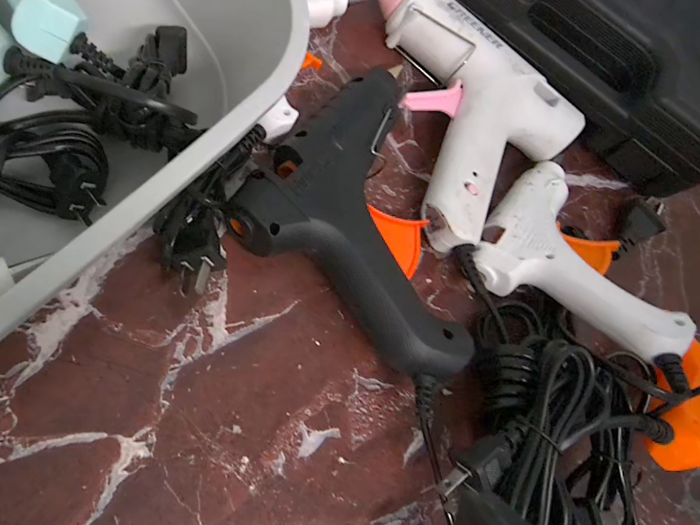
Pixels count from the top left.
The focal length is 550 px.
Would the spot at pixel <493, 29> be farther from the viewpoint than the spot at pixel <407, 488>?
yes
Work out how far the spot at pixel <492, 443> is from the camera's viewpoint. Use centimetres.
29.7 cm
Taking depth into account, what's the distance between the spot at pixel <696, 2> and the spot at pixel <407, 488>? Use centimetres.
39.4 cm
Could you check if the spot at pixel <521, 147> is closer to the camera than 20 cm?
no
